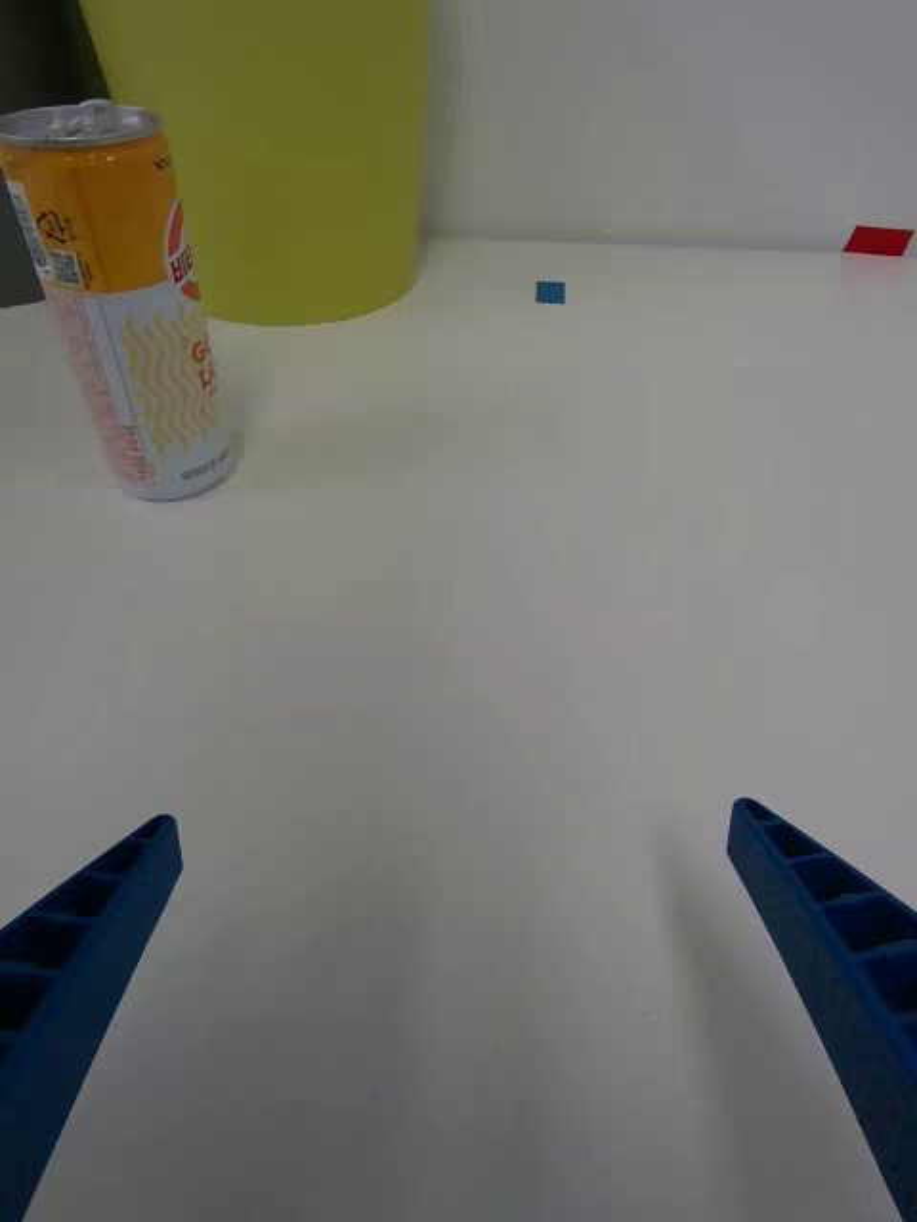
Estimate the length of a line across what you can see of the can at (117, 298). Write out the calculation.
True size ≈ 5.2 cm
Edge pixels: (55, 318), (196, 275)
Apparent size = √((196 − 55)² + (318 − 275)²) = 147 px
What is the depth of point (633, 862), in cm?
20.0
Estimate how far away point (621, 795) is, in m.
0.21
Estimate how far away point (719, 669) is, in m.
0.25
